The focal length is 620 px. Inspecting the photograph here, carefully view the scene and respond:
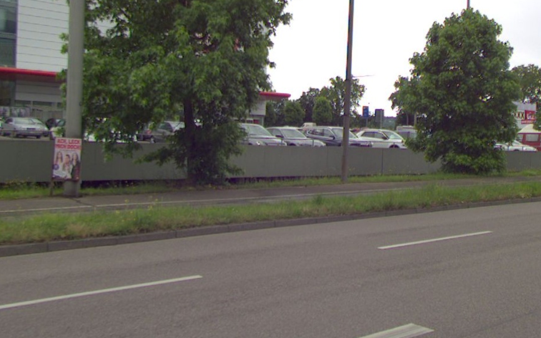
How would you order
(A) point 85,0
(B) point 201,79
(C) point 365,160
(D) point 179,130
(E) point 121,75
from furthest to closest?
(C) point 365,160 > (D) point 179,130 > (A) point 85,0 > (E) point 121,75 > (B) point 201,79

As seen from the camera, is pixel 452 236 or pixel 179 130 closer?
pixel 452 236

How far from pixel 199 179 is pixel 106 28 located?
457 centimetres

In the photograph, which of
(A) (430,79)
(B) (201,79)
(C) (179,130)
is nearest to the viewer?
(B) (201,79)

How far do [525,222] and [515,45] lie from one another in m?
15.0

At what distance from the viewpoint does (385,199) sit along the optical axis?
44.0ft

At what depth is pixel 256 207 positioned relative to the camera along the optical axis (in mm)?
11826

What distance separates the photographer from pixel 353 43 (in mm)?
19406

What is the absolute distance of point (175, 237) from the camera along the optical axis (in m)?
10.0

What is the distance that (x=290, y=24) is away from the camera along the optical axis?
57.1ft

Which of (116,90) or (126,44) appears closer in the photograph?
(116,90)

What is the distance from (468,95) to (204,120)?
1194 centimetres

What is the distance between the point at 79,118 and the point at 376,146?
16.5 m

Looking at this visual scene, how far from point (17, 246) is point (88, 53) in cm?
758

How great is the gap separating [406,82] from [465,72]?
2567mm

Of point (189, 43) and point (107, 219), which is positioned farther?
point (189, 43)

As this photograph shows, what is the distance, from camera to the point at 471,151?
972 inches

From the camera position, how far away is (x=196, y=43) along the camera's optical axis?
1549 cm

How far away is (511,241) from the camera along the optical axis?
9.39 metres

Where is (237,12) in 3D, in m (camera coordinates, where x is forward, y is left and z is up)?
(14.55, 0.77, 3.57)

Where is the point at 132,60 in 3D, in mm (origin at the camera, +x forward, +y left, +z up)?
(15843, 3491, 2657)

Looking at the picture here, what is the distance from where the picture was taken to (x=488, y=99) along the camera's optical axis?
24.0m

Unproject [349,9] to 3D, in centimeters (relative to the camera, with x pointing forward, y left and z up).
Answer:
(1933, -252, 488)
